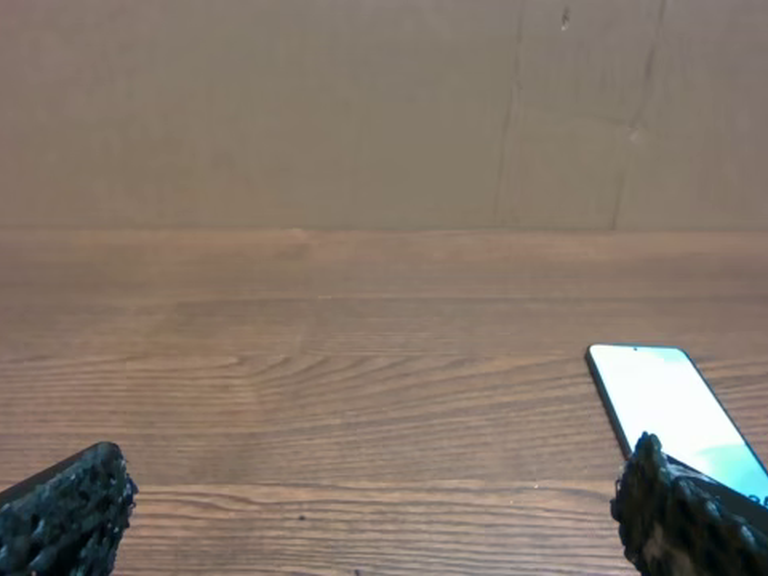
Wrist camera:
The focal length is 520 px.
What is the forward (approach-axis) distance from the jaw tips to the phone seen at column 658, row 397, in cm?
21.6 centimetres

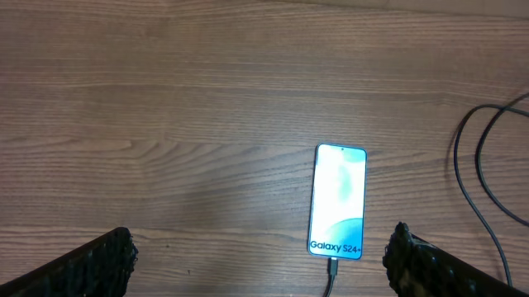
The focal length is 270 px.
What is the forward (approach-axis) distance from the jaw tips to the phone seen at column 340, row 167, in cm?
27.0 centimetres

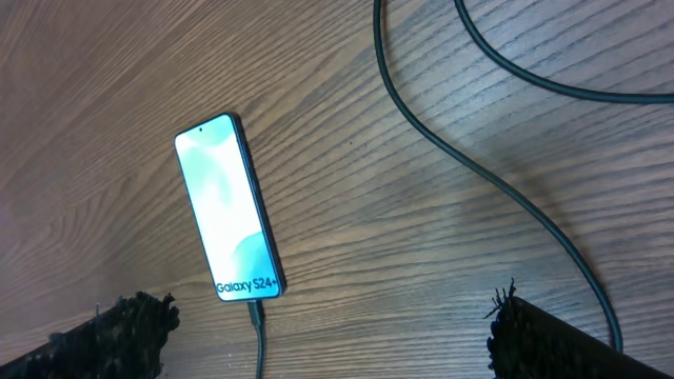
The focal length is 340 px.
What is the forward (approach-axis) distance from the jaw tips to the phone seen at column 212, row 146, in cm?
20.5 centimetres

